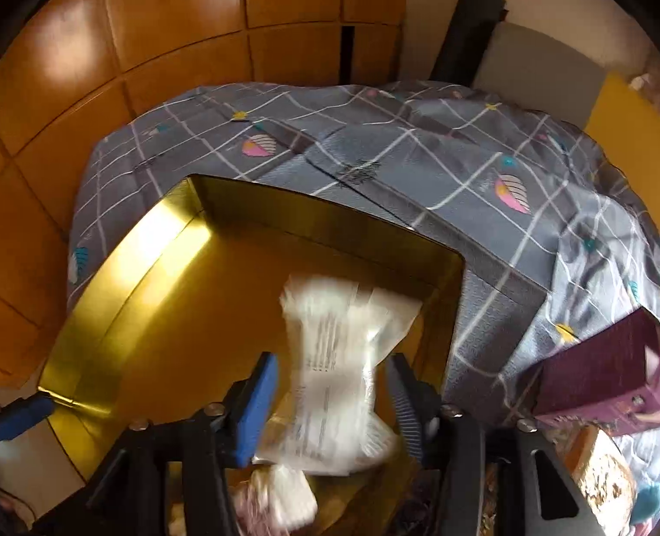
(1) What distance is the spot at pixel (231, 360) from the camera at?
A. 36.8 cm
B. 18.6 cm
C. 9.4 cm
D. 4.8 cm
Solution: B
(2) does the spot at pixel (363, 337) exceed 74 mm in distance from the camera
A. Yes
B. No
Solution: A
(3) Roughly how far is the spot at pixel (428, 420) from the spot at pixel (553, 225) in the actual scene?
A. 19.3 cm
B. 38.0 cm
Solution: B
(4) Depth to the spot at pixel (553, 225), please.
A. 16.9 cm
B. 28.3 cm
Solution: B
